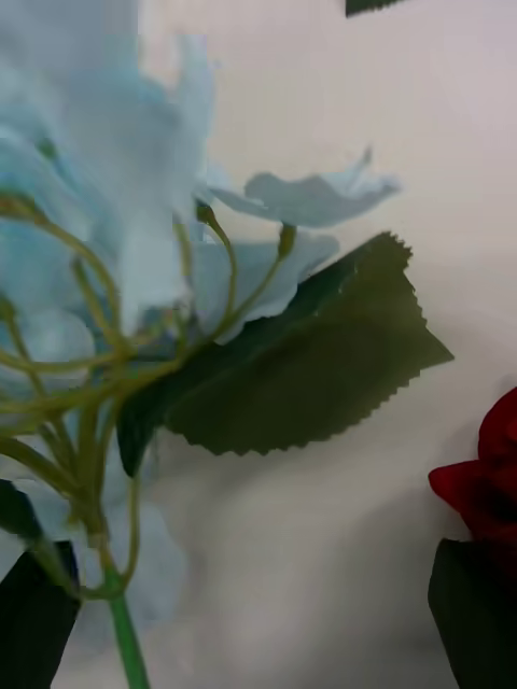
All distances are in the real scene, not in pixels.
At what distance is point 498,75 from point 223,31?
10.9 centimetres

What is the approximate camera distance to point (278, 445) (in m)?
0.13

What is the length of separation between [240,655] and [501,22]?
0.25 metres

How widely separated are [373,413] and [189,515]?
0.07 m

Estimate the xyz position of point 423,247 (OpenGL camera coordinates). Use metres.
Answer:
(0.059, 0.034, -0.148)

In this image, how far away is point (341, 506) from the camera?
13.1cm

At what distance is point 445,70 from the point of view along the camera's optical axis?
0.16 m

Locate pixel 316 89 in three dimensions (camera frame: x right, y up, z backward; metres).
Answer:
(0.023, 0.098, -0.161)

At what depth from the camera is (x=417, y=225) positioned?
0.15 meters

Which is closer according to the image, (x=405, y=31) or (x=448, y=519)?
(x=448, y=519)

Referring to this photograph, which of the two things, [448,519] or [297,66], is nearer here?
[448,519]

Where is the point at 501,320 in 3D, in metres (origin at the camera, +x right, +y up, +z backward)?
(0.084, 0.008, -0.143)

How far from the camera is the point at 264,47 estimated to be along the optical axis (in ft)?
0.54

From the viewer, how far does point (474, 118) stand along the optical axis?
158mm

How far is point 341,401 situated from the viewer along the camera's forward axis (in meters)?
0.14

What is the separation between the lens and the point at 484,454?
0.428ft

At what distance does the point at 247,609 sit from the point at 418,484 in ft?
0.21

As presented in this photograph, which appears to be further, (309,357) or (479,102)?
(479,102)

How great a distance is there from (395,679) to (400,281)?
0.12 m

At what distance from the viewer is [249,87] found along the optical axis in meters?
0.16

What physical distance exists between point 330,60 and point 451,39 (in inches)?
1.96
